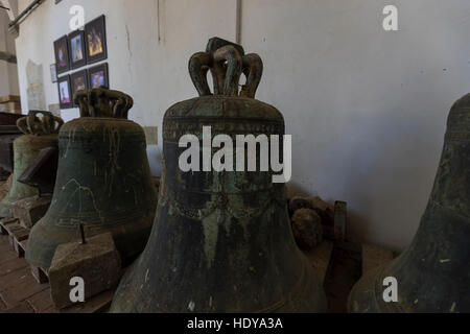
Tip to tip, the smaller bronze bell near (97, 180) measures about 109 centimetres.
Measured from the camera, the farther of the smaller bronze bell near (97, 180) and the stone block near (85, 267) is the smaller bronze bell.
The width across the stone block near (85, 267) works out to 35 centimetres.
